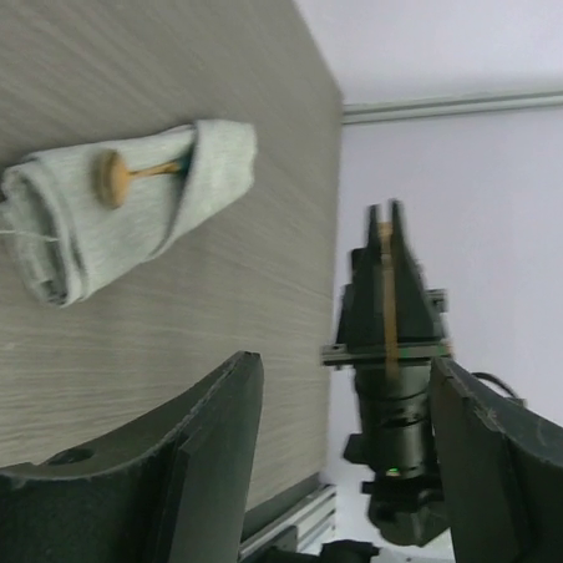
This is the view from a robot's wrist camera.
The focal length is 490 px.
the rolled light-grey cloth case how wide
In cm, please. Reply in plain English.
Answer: In reality, the rolled light-grey cloth case is 8.9 cm wide.
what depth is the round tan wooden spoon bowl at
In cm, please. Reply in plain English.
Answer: The camera sees the round tan wooden spoon bowl at a depth of 32.8 cm.
